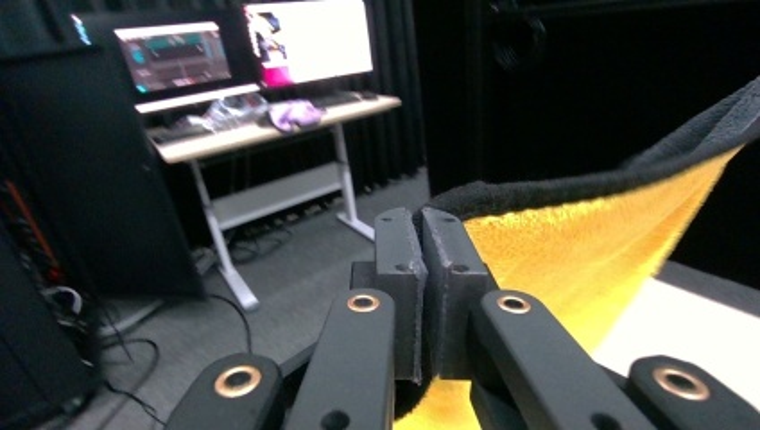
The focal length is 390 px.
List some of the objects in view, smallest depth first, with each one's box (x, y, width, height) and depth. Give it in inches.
1. white desk: [592, 280, 168, 130], 20.6 in
2. black keyboard: [151, 125, 61, 18], 63.0 in
3. computer monitor: [75, 9, 185, 102], 66.1 in
4. computer monitor: [244, 0, 129, 88], 75.4 in
5. white desk: [156, 97, 246, 213], 84.1 in
6. black keyboard: [308, 93, 54, 15], 84.8 in

